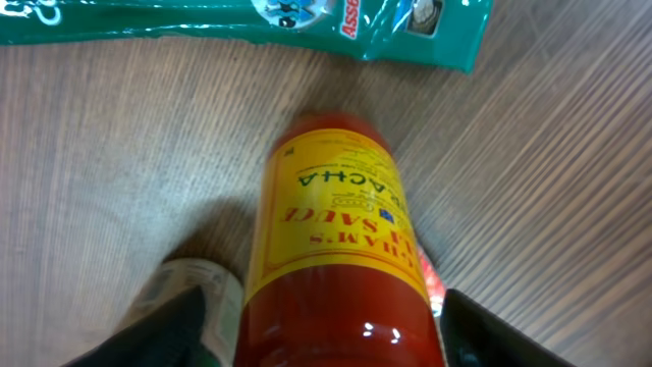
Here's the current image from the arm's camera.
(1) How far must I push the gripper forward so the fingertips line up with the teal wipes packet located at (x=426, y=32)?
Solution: The remaining forward travel before the fingers are even with the teal wipes packet located at (x=426, y=32) is 0.082 m.
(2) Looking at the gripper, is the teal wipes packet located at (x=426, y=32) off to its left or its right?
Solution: To reach the teal wipes packet located at (x=426, y=32), the hand has to go right.
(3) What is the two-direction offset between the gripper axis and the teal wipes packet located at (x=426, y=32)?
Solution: Aligning the claw with the teal wipes packet located at (x=426, y=32) in the end effector's frame takes 0.044 m to the right and 0.071 m up.
